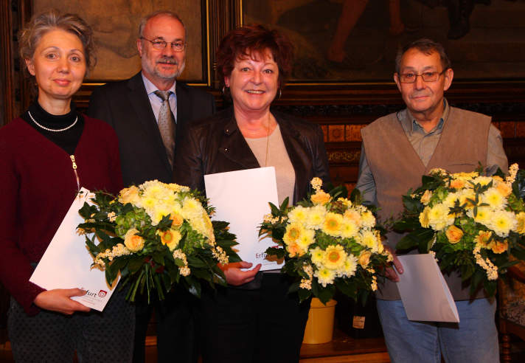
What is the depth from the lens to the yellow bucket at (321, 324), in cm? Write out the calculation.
Opposite edges: (316, 298), (311, 344)
Physical span parallel to the image plane ≈ 37.9 cm
Span in the image = √((316 - 311)² + (344 - 298)²) = 46 px
Focal length ≈ 540 px
Depth = focal length · physical span / span in the image = 540 · 37.9 / 46 = 444.9 cm
